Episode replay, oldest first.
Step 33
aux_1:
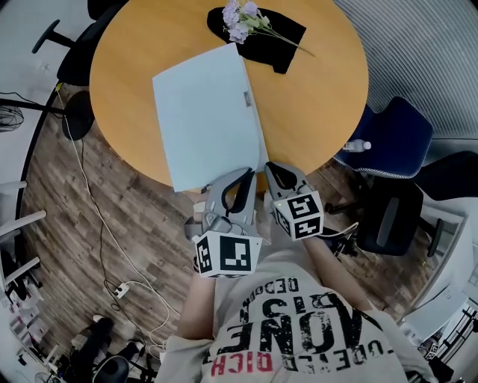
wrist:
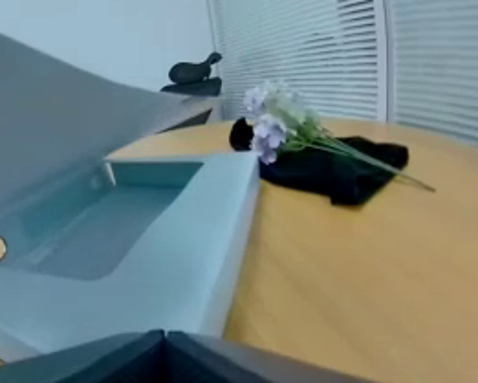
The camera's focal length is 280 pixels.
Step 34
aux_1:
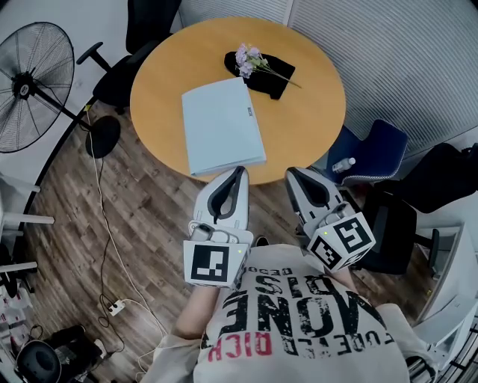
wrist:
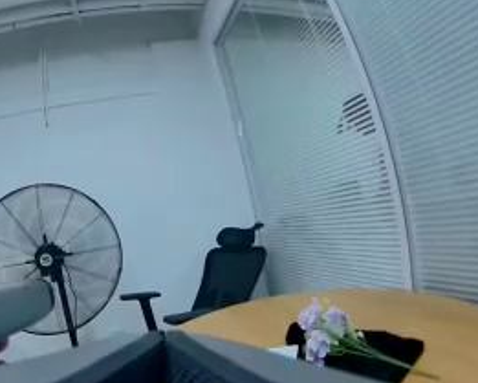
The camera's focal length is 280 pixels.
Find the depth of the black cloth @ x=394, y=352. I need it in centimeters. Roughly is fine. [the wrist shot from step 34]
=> 53 cm
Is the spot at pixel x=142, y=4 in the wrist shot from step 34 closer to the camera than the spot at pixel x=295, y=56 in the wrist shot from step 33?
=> nope
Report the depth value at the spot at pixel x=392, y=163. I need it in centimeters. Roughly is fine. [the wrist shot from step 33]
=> 42 cm
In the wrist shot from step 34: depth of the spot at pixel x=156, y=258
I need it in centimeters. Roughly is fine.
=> 181 cm
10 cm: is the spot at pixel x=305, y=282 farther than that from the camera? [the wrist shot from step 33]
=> yep
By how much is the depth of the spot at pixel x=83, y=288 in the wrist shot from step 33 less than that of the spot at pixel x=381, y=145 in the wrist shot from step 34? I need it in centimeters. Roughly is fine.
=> 81 cm
